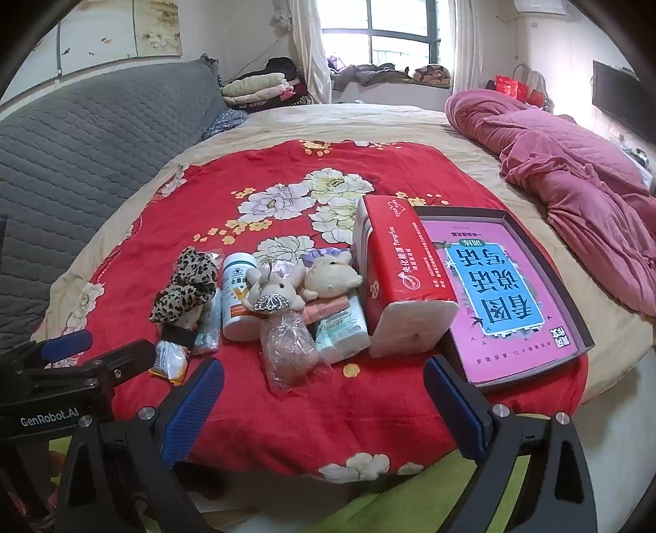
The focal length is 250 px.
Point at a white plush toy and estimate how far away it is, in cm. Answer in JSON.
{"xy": [331, 276], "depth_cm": 25.5}
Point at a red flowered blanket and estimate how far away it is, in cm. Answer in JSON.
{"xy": [363, 420], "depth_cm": 20.6}
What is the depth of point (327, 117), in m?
1.14
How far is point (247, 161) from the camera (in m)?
0.64
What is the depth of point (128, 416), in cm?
20.3
